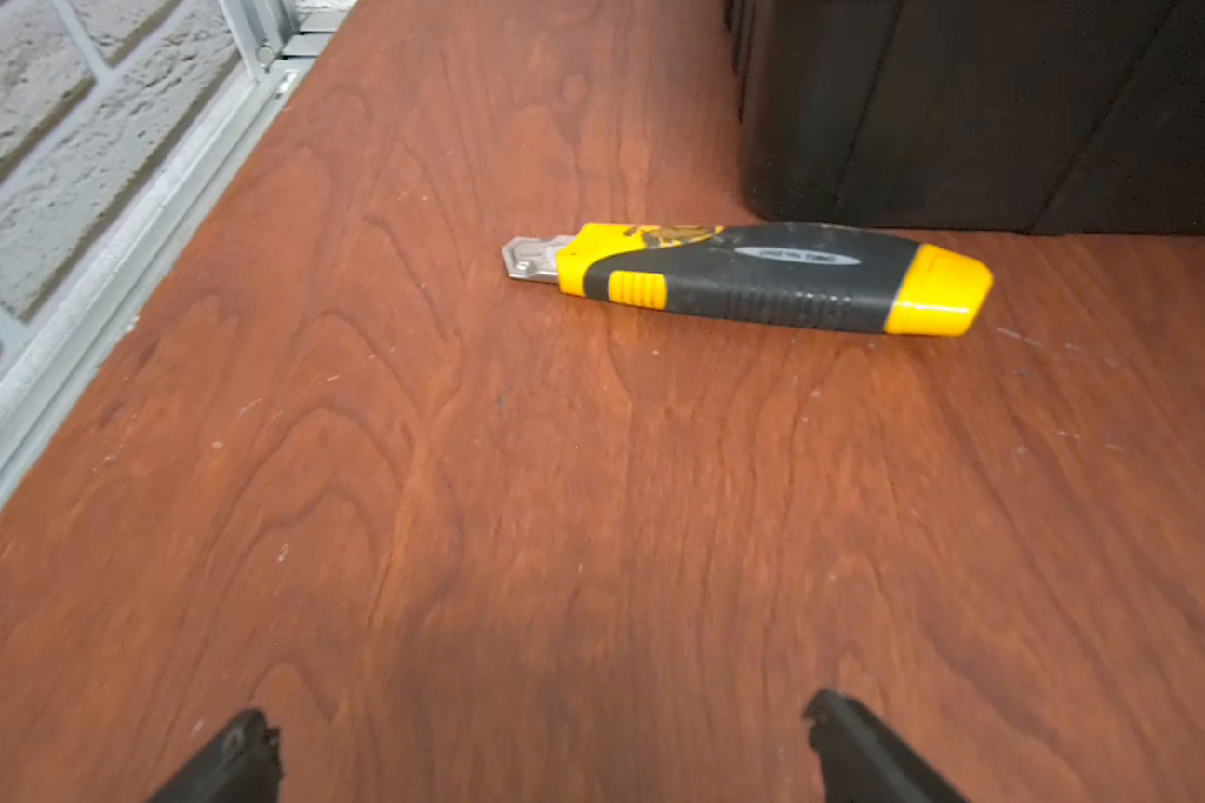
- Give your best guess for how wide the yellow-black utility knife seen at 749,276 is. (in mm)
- ~34 millimeters
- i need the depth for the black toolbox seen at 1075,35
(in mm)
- ~169 millimeters
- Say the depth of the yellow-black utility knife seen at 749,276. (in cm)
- ~20.2 centimeters
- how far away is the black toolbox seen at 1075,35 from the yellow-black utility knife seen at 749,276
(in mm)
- ~102 millimeters
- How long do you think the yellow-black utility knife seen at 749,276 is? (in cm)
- ~13.3 centimeters
